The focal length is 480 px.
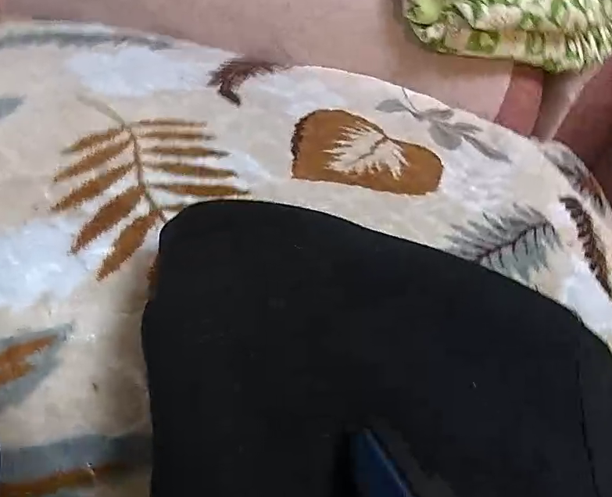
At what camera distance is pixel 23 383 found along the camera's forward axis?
11.5 centimetres

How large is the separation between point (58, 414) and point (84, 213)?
0.093 meters

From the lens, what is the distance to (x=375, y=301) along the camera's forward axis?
0.163m

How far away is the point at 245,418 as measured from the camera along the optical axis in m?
0.118

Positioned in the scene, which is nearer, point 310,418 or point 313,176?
point 310,418

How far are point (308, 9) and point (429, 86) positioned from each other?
0.562ft

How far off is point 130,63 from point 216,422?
295 millimetres

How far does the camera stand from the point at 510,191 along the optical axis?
40.3 cm

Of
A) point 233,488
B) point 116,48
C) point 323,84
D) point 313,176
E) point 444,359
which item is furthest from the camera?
point 323,84

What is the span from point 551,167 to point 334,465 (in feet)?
1.794

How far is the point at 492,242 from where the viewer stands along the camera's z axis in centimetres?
30.8

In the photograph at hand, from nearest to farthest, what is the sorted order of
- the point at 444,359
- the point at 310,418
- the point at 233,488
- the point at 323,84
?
the point at 233,488 < the point at 310,418 < the point at 444,359 < the point at 323,84

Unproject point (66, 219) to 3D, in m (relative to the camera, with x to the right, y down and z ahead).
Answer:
(-0.093, -0.013, 0.173)

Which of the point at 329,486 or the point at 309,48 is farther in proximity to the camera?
the point at 309,48

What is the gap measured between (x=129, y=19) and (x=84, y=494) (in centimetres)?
46.5

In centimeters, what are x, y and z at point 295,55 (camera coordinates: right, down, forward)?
(-0.2, -21.2, 50.3)

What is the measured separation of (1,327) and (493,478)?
0.516 feet

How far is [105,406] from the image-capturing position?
12.2 cm

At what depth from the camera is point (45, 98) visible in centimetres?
24.1

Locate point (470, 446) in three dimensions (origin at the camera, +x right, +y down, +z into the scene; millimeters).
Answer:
(53, 56, 132)

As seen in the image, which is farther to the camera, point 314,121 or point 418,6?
point 418,6

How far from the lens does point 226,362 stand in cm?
13.0

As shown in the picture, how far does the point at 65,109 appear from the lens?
0.240m
